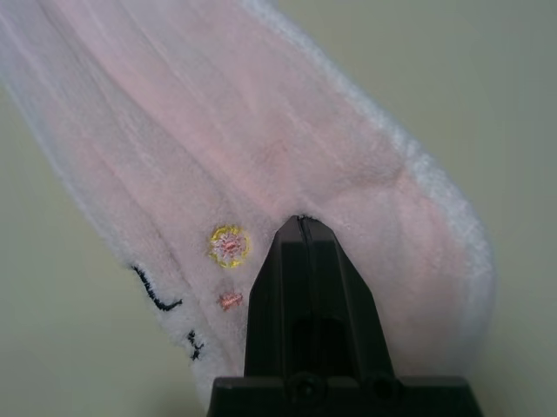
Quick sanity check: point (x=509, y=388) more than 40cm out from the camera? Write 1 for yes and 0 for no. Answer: 0
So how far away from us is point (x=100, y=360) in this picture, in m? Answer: 0.160m
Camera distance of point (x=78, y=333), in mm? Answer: 161mm
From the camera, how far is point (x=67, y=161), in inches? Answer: 5.5in
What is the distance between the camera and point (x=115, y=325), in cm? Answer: 16.0cm
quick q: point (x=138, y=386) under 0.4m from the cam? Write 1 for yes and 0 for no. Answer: 1
